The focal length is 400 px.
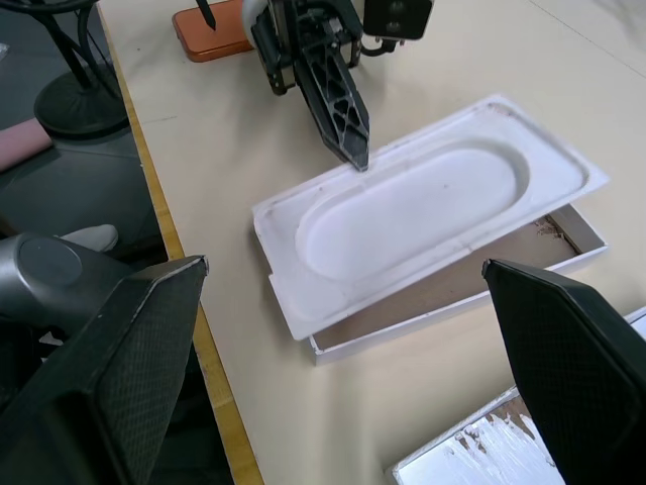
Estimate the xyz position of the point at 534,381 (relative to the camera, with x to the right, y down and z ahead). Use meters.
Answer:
(0.043, 0.028, 0.078)

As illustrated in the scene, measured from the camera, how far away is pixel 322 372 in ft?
0.670

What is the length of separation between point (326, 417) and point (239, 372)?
5.0cm

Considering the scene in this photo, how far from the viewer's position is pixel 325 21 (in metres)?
0.234

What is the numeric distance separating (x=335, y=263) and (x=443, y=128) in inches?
4.42

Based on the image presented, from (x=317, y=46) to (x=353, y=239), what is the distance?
0.117 metres

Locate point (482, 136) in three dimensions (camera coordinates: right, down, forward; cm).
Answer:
(10.0, -6.4, 24.0)

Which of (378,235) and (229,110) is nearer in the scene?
(378,235)

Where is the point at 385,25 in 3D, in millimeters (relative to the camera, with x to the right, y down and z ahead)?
(41, -131, 239)

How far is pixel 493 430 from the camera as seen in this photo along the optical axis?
0.181 metres

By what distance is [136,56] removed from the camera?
0.383m

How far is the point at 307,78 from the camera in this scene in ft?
0.779

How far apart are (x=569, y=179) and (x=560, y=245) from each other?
3.7 cm

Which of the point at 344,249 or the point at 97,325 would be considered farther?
the point at 344,249

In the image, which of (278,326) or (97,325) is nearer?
(97,325)

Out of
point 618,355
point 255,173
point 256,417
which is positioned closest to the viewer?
point 618,355

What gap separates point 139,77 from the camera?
0.363 m

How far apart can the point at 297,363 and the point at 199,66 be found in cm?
29.2

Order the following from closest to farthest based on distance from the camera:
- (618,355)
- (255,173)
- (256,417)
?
(618,355) → (256,417) → (255,173)

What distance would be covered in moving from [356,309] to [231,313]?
73 mm

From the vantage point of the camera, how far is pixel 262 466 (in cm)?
18.5

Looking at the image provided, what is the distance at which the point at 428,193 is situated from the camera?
228 millimetres

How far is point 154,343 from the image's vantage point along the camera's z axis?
0.068 metres
